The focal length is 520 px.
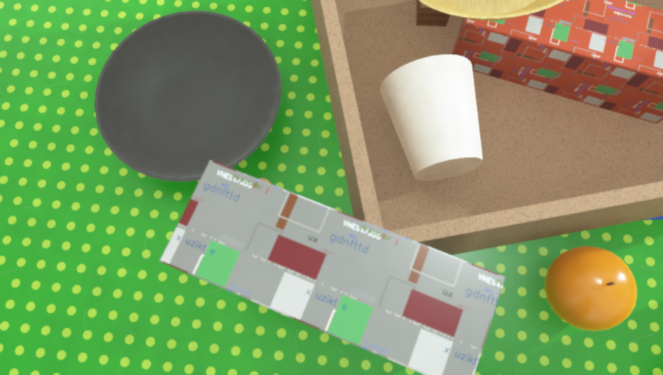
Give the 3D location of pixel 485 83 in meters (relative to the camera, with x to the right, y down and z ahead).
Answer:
(0.152, -0.103, 0.515)

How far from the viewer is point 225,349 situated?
0.456 m

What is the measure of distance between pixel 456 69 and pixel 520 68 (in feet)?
0.299

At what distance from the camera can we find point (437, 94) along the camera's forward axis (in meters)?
0.426

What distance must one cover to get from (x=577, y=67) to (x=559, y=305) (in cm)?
20.7

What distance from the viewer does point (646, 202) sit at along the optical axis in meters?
0.373

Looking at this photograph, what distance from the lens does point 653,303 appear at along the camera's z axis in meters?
0.459

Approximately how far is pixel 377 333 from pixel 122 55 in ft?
1.263

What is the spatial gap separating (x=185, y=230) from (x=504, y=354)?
0.313 metres

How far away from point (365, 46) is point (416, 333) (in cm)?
34.8

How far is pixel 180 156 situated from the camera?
497mm

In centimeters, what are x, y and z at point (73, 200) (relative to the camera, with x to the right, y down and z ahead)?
(-24.5, 1.2, 49.5)

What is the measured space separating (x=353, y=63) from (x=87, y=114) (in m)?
0.270

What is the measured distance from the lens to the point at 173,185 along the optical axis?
1.632ft

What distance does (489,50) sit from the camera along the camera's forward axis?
0.477 meters

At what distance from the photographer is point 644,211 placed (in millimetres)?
419

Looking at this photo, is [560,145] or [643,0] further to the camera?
[643,0]

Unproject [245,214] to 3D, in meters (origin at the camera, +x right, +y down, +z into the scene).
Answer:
(-0.045, 0.014, 0.272)

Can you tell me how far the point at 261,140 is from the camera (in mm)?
466
